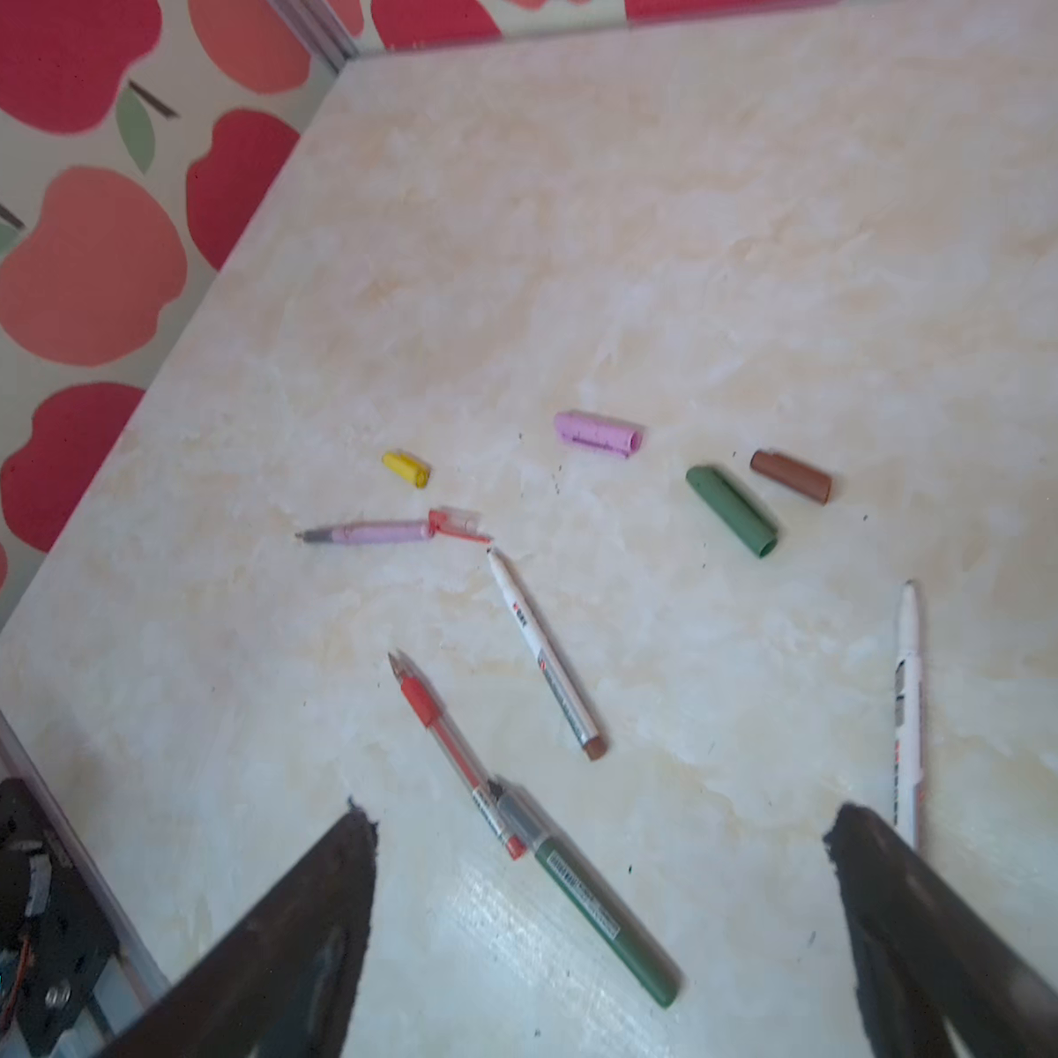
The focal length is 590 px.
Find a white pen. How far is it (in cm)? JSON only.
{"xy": [539, 644], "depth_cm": 31.8}
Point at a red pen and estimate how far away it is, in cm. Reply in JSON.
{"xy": [433, 718], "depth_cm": 33.2}
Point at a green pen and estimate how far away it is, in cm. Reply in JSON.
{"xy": [609, 920], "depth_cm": 26.0}
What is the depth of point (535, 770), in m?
0.30
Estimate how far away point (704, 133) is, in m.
0.41
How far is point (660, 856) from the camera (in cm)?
26.7
